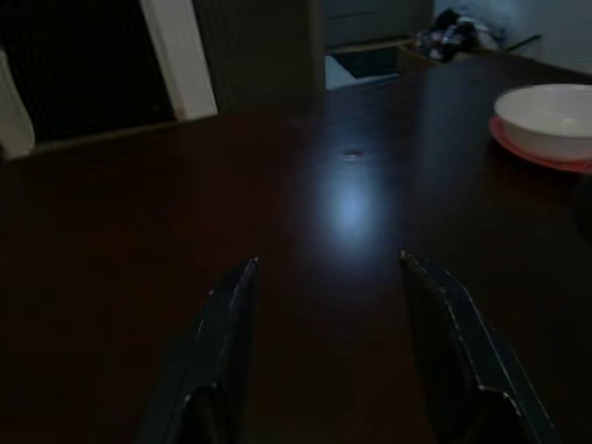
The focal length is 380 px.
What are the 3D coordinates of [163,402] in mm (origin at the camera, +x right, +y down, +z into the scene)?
(-25, 33, 68)

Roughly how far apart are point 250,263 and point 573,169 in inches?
15.86

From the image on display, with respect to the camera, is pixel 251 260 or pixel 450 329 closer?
pixel 450 329

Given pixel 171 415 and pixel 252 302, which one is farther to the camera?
pixel 252 302

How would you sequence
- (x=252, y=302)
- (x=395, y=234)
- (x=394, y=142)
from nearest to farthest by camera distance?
(x=252, y=302) → (x=395, y=234) → (x=394, y=142)

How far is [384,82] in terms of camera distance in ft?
2.21

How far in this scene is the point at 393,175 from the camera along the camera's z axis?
43.4 cm

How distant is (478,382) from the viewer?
0.07 m

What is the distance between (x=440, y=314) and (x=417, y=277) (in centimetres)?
1.8

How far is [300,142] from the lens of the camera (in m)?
0.52

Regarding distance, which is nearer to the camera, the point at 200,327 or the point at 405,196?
the point at 200,327

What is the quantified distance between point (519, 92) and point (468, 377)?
1.710 ft

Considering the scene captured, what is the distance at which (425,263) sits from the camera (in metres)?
0.10

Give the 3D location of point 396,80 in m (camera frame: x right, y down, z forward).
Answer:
(0.178, -0.254, 0.674)

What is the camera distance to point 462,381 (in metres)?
0.07

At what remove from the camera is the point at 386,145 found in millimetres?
492

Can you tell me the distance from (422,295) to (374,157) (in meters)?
0.40

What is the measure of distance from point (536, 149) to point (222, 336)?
0.44 m

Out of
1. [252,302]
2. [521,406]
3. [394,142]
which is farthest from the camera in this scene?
[394,142]

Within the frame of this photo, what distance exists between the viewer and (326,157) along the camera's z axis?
0.48 meters

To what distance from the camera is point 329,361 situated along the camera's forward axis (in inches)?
9.92

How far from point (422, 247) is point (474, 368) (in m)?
0.28

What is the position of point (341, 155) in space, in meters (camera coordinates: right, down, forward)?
(0.056, -0.084, 0.480)
